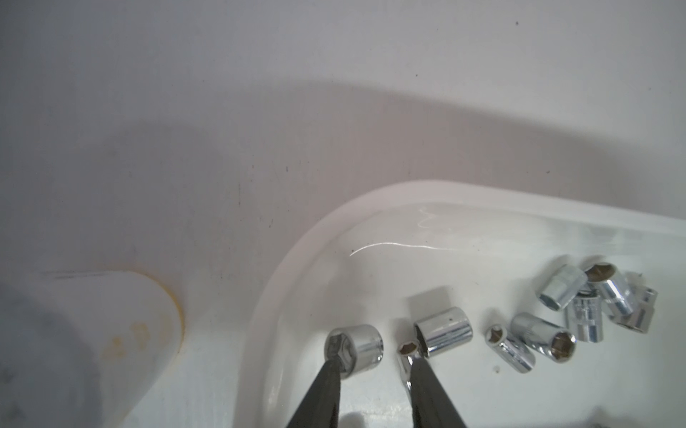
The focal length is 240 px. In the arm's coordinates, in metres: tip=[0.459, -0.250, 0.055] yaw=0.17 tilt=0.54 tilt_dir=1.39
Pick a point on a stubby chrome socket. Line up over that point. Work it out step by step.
Stubby chrome socket: at (354, 350)
Where the gripper would land: (352, 343)
Gap right in the image ≈ 0.001 m
Gap up in the image ≈ -0.002 m
Image right, in the arm's axes = (cos(yaw), sin(yaw)) = (cos(0.17), sin(0.17)) = (0.986, 0.169)
Image up, in the arm's axes = (-sin(yaw), cos(yaw)) = (-0.169, 0.986)
Move = gap right * image right + gap up * image up = 0.001 * (0.986, 0.169) + (-0.002) * (-0.169, 0.986) = (0.001, -0.002) m
Target = tip + move = (0.459, -0.250) + (0.001, -0.002) = (0.460, -0.252) m
Length of the move = sqrt(0.001^2 + (-0.002)^2) = 0.002 m
Already lined up (within 0.02 m)? 0.002 < 0.02, so yes
